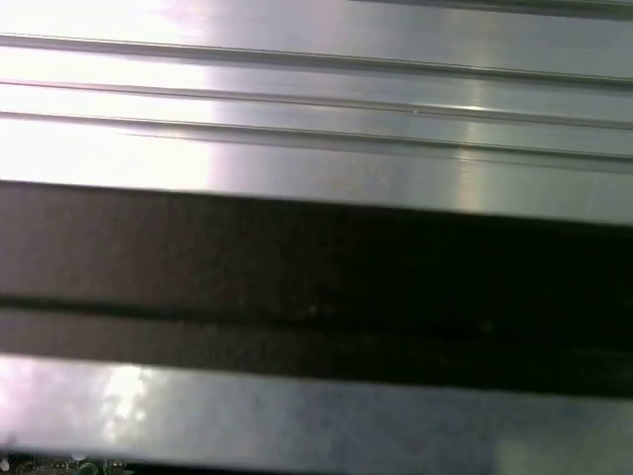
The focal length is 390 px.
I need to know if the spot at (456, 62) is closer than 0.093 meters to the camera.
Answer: No.
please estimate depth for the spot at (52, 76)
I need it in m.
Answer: It's about 0.197 meters away.
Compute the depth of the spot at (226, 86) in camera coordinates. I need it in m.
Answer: 0.198 meters or so.
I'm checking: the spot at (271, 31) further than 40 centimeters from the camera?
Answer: No.
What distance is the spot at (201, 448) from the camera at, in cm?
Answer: Close to 17.3 centimeters.
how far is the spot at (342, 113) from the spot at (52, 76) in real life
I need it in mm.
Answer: approx 149 millimeters
